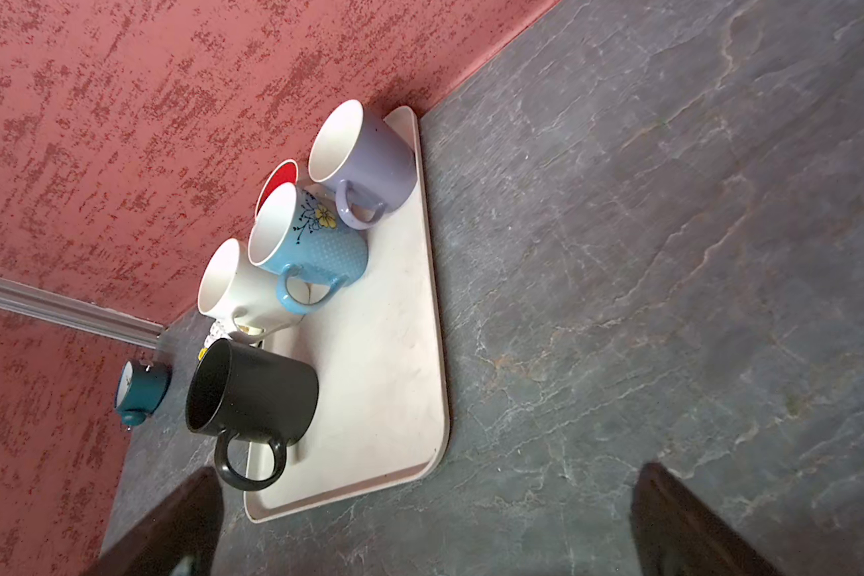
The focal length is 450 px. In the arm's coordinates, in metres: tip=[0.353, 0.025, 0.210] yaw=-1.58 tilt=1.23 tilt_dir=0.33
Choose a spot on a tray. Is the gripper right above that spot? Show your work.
Tray: at (390, 378)
Going straight down, the gripper lands at: (700, 542)
Error right in the image ≈ -0.206 m
Error up in the image ≈ 0.126 m
Image right, in the arm's axes = (cos(yaw), sin(yaw)) = (cos(-1.58), sin(-1.58)) = (-0.009, -1.000)
Image up, in the arm's axes = (-sin(yaw), cos(yaw)) = (1.000, -0.009)
Move = error right × image right + error up × image up = -0.206 × (-0.009, -1.000) + 0.126 × (1.000, -0.009) = (0.128, 0.205) m
Target = tip + move = (0.353, 0.025) + (0.128, 0.205) = (0.481, 0.230) m
Length of the move = √(0.128² + 0.205²) = 0.242 m
Lined up (within 0.02 m)? 0.242 ≥ 0.02, so no
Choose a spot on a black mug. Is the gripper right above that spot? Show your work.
Black mug: at (250, 398)
Going straight down, the gripper lands at: (700, 542)
Error right in the image ≈ -0.315 m
Error up in the image ≈ 0.118 m
Image right, in the arm's axes = (cos(yaw), sin(yaw)) = (cos(-1.58), sin(-1.58)) = (-0.009, -1.000)
Image up, in the arm's axes = (-sin(yaw), cos(yaw)) = (1.000, -0.009)
Move = error right × image right + error up × image up = -0.315 × (-0.009, -1.000) + 0.118 × (1.000, -0.009) = (0.121, 0.314) m
Target = tip + move = (0.353, 0.025) + (0.121, 0.314) = (0.474, 0.339) m
Length of the move = √(0.121² + 0.314²) = 0.337 m
Lined up (within 0.02 m)? 0.337 ≥ 0.02, so no
